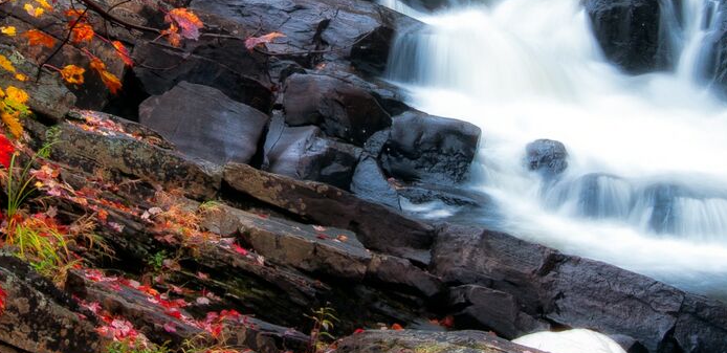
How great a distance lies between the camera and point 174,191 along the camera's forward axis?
7.95m

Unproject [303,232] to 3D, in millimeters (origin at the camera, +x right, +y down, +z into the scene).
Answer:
(-525, 479, 8010)

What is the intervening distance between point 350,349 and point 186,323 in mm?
1139

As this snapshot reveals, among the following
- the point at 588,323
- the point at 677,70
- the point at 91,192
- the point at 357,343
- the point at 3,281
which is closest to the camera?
the point at 3,281

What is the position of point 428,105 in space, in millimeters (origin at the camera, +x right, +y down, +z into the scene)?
(984, -1092, 14457)

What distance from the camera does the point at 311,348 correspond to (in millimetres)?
6298

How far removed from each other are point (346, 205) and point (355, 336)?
347cm

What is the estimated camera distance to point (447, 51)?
15757 millimetres

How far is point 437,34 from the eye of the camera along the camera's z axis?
52.5 feet

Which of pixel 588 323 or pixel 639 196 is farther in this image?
pixel 639 196

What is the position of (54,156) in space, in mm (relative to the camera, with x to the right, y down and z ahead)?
(-2520, -163, 7402)

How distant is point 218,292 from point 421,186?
5.86 metres

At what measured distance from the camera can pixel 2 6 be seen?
973 cm

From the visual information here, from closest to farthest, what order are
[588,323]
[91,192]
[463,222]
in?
[91,192] → [588,323] → [463,222]

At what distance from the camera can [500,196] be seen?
41.3 ft

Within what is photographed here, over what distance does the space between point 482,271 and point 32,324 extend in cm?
538

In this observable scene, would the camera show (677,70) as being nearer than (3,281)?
No

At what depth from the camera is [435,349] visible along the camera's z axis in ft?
16.6

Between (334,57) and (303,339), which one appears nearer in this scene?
(303,339)

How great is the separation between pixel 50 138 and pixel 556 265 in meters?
5.05

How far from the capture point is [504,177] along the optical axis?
42.5ft

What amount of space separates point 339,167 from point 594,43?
25.9 ft

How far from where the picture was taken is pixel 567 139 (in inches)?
568
